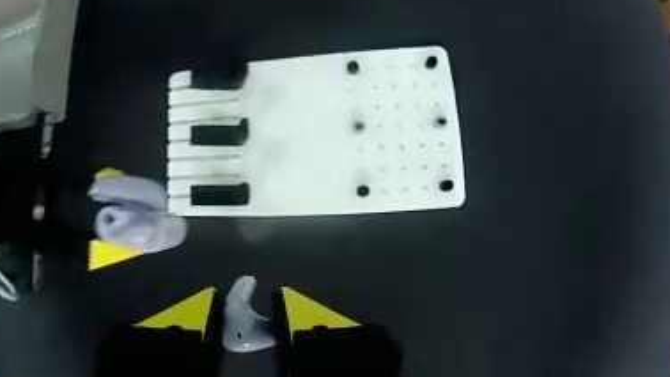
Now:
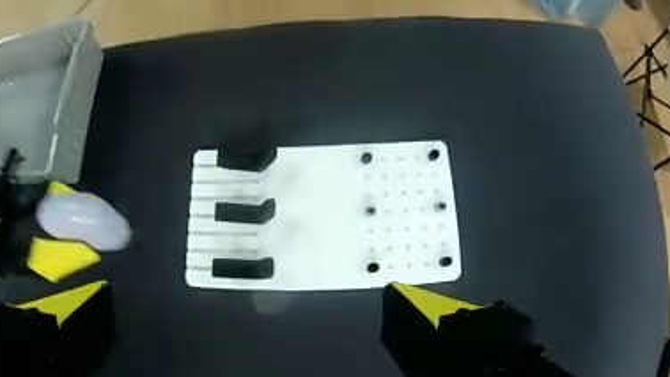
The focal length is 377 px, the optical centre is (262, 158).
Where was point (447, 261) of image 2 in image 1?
[448, 184]
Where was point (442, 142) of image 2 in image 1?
[441, 48]
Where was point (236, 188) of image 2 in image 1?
[215, 109]
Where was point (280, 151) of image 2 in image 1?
[253, 65]
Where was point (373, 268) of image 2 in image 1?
[363, 191]
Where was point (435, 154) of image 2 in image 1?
[433, 62]
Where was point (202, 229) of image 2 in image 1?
[181, 154]
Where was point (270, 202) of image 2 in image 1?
[244, 122]
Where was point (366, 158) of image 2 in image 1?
[352, 67]
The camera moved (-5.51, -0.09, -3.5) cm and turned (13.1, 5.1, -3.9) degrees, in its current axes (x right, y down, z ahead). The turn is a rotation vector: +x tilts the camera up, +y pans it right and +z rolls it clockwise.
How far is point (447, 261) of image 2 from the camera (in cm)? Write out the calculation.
In image 1: (448, 184)
Lens distortion: too large to triangulate
Estimated depth ≈ 35.1 cm
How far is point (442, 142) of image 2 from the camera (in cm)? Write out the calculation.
In image 1: (441, 48)
Lens distortion: too large to triangulate
Estimated depth ≈ 39.8 cm
